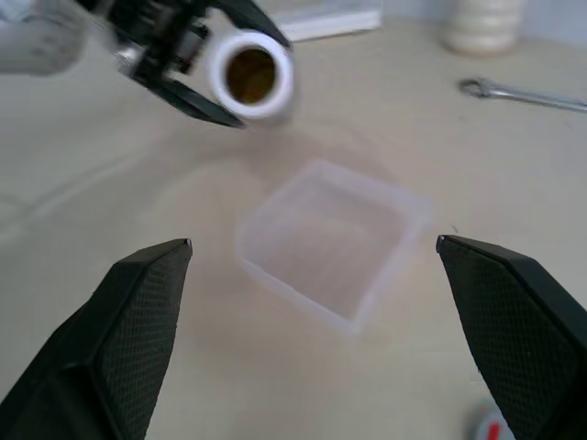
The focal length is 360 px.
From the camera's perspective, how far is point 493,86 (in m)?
0.444

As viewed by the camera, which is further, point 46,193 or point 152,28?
point 46,193

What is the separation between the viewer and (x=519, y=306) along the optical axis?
0.220ft

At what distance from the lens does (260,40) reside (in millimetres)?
222

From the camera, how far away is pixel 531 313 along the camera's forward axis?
6.4 cm

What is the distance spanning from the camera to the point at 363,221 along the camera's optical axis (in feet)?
0.995

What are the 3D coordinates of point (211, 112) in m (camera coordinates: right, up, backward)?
(-0.052, 0.073, -0.243)

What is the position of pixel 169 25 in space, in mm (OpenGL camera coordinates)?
(-75, 124, -226)

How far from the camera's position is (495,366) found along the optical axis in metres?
0.075

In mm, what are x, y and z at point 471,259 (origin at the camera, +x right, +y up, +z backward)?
(43, -9, -85)

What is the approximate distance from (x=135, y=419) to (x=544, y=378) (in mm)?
72

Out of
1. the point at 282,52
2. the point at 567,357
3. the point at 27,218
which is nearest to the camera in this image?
the point at 567,357

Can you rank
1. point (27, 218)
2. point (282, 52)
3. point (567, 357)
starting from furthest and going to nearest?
1. point (27, 218)
2. point (282, 52)
3. point (567, 357)

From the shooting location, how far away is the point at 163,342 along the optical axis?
0.078m

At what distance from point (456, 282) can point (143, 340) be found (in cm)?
7.5

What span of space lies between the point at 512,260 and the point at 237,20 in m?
0.217

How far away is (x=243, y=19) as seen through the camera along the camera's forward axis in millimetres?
223

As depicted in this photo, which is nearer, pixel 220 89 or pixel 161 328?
pixel 161 328

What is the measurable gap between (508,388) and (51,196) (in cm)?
41.9

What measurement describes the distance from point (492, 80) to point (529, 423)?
20.45 inches

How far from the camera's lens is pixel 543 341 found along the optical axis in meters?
0.062

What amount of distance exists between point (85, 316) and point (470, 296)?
8.2 cm

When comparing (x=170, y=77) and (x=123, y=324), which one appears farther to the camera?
(x=170, y=77)
